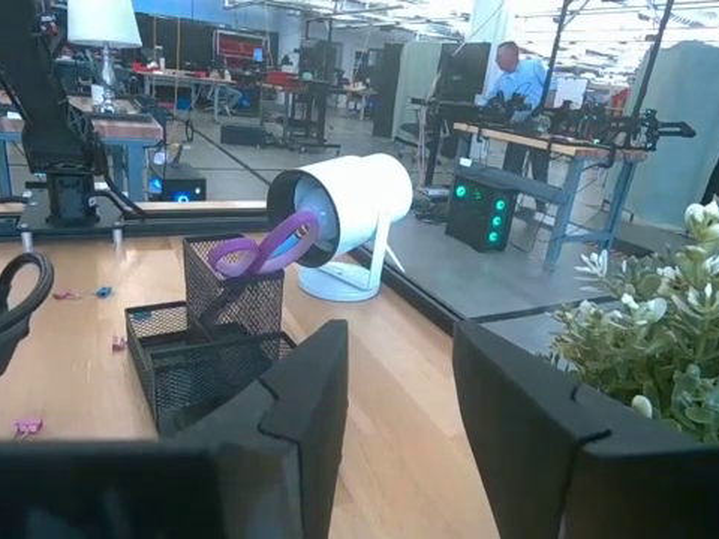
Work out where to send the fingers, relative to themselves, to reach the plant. right: 0.095 m, down: 0.020 m, forward: 0.032 m
